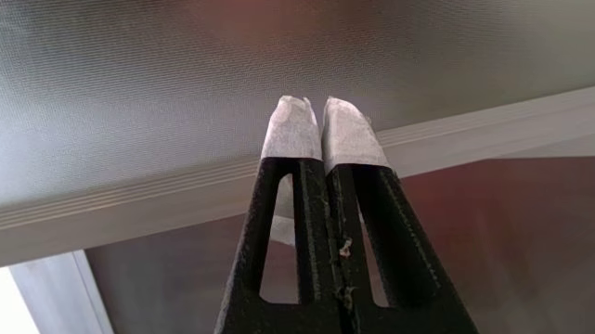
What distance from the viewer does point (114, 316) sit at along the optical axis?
55.5 cm

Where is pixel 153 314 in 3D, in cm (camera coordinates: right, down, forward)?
(-13.3, 13.5, 55.4)

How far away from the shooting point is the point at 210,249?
0.50 meters

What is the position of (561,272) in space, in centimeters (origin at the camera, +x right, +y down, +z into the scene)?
(22.5, 9.0, 52.9)

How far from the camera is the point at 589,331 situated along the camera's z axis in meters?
0.59

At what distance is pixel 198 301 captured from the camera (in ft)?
1.78

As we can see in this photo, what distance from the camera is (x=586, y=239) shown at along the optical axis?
50.1 centimetres

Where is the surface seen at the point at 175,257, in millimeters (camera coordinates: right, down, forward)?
(-102, 75, 502)

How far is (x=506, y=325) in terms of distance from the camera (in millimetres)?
581

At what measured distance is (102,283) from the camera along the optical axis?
0.52m

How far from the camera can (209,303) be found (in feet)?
1.79

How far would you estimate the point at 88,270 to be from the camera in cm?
51.0
